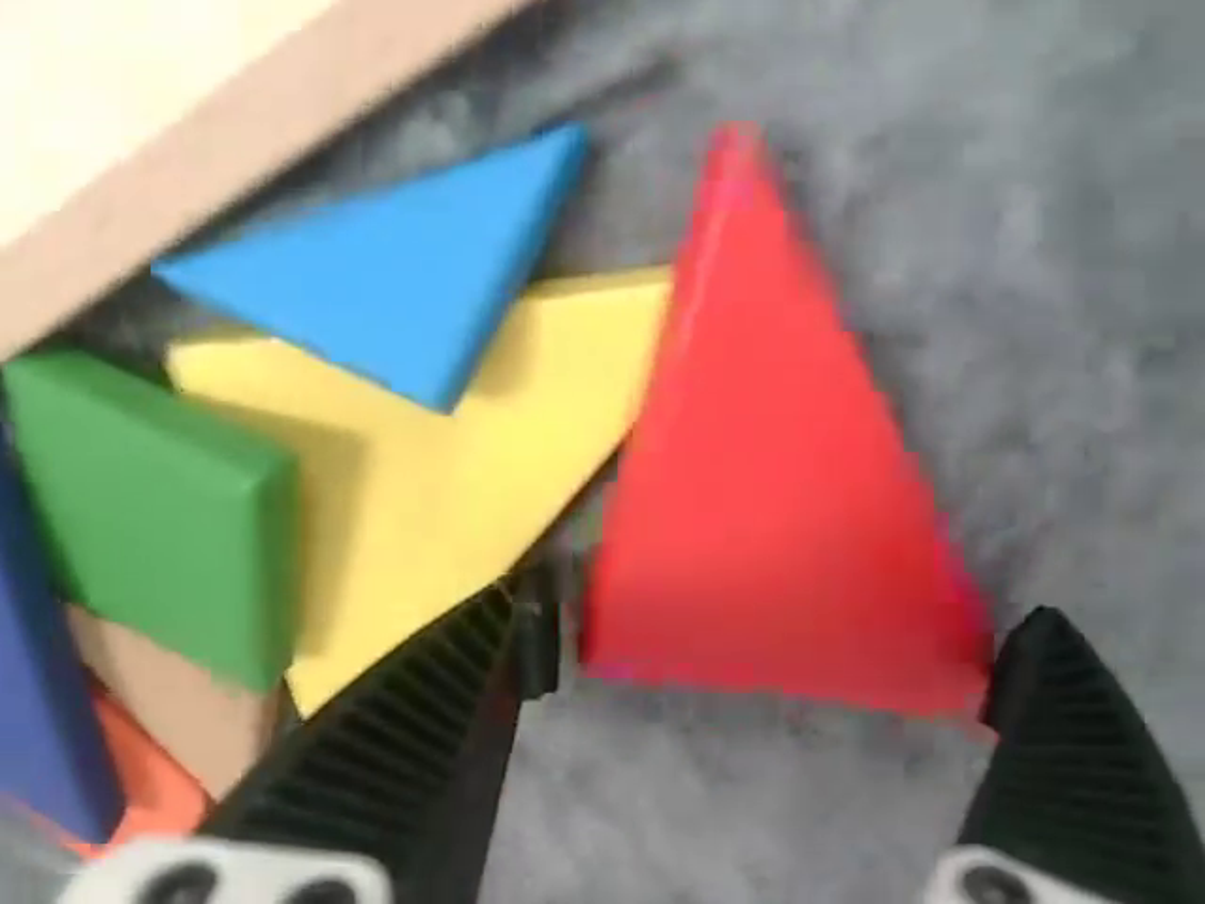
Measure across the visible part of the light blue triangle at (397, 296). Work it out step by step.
True span: about 2.3 cm
Edge pixels: (365, 192), (433, 408)
Apparent span = sqrt((433 - 365)^2 + (408 - 192)^2) = 226 px
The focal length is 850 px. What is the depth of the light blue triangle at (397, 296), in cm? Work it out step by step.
Distance = focal length * true span / apparent span = 850 * 2.3 / 226 = 8.7 cm
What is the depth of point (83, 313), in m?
0.105
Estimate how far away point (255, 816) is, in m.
0.080
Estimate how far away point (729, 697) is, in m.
0.134
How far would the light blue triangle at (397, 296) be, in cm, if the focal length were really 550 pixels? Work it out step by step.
Distance = focal length * true span / apparent span = 550 * 2.3 / 226 = 5.6 cm
